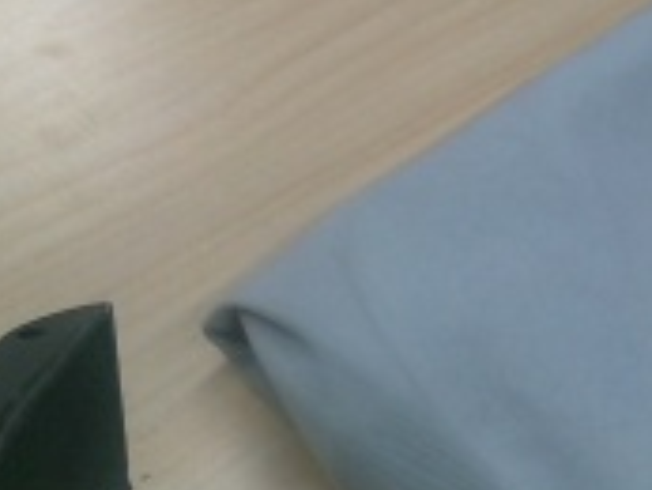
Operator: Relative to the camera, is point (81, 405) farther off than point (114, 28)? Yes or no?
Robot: no
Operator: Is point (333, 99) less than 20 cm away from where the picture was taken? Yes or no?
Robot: no
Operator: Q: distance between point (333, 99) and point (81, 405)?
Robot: It's about 17.8 cm.
